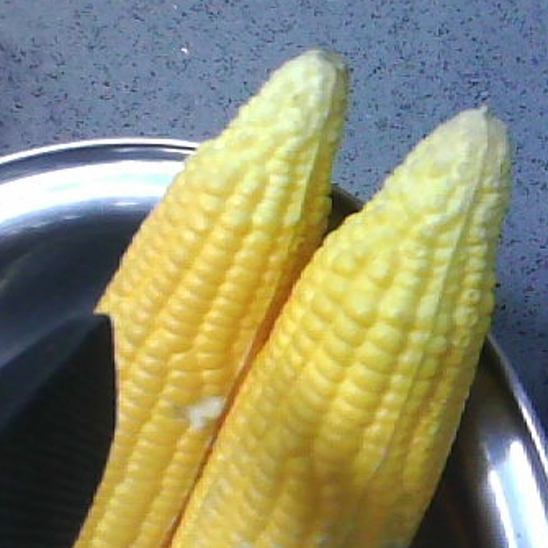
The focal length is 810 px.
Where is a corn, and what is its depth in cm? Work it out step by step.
Position in the image: (311, 494)
Edge pixels: (273, 331), (460, 414)
Size in pixels = √((460 − 273)² + (414 − 331)²) = 205 px
Actual size ≈ 4.3 cm
Depth = focal length × actual size / size in pixels = 810 × 4.3 / 205 = 17.0 cm
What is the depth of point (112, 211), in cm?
23.6
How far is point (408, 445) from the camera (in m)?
0.165
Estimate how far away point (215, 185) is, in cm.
18.5
